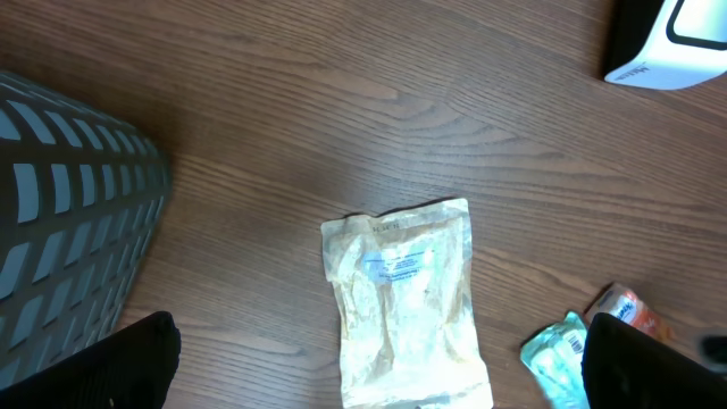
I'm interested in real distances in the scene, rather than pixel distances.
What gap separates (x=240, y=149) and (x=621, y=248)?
42.1 cm

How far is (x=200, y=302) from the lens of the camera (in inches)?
14.85

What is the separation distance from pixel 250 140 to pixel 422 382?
0.992 ft

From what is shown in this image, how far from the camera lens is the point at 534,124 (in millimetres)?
379

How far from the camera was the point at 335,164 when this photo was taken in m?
0.368

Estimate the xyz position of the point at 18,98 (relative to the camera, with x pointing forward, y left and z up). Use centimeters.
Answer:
(17.6, 16.7, 5.2)

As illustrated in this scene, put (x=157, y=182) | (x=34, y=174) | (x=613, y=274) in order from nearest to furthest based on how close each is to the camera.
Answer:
(x=34, y=174), (x=157, y=182), (x=613, y=274)

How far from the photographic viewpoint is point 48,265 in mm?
179

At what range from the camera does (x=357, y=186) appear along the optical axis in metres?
0.373

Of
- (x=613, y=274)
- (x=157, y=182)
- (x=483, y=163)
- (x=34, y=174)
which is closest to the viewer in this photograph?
(x=34, y=174)

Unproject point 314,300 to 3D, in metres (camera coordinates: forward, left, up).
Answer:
(0.386, 0.054, -0.099)

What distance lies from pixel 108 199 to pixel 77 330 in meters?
0.105

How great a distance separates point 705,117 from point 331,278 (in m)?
0.434

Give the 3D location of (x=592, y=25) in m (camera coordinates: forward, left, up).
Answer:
(0.370, -0.229, 0.182)

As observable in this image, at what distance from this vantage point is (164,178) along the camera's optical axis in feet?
1.064

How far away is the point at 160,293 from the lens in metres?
0.373

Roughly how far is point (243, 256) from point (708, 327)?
53.4 cm

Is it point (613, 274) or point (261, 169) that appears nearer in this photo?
point (261, 169)

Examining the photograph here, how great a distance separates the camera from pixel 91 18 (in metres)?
0.334

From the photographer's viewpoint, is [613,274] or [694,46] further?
[613,274]

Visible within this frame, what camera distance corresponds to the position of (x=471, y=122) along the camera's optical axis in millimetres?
374

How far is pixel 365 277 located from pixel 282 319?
10.3cm

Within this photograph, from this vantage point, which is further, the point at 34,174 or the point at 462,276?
the point at 462,276
